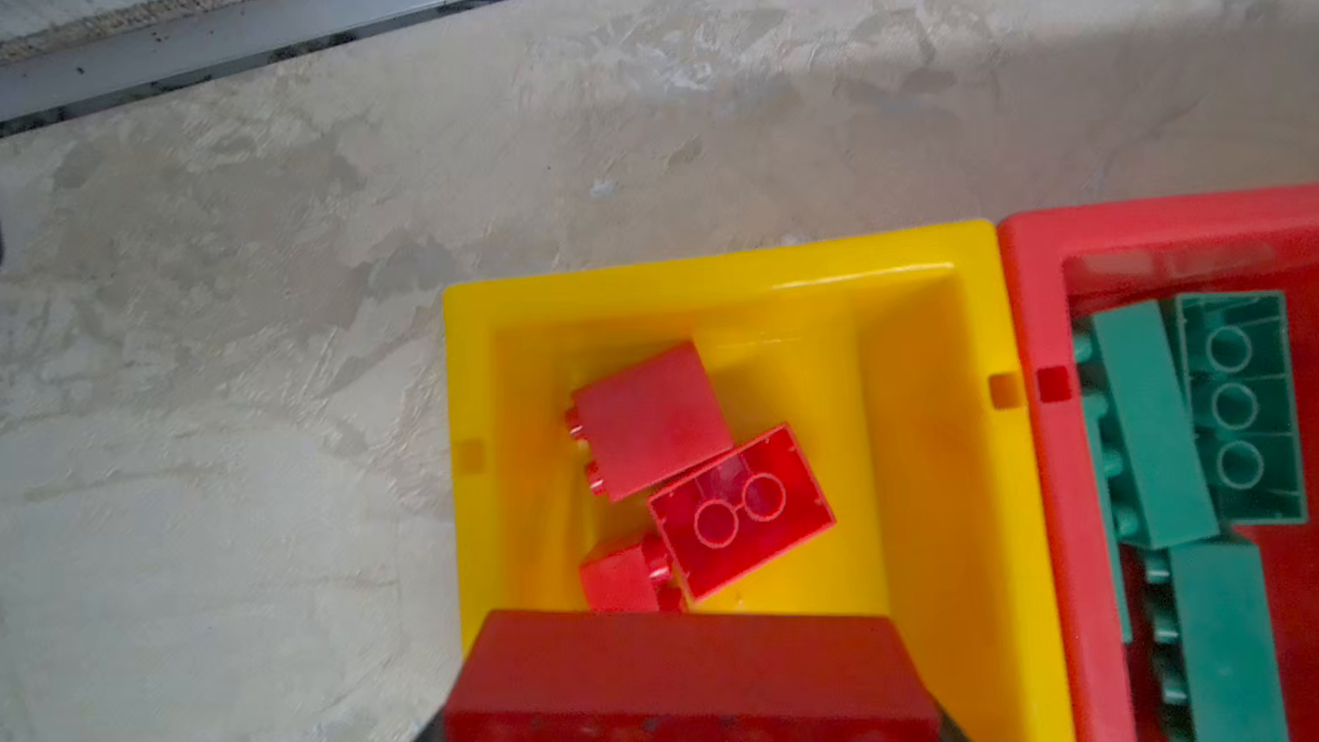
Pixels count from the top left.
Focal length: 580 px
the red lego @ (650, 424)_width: 3.8 centimeters
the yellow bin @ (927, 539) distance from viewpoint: 15.5 centimeters
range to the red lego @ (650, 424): 16.6 centimeters
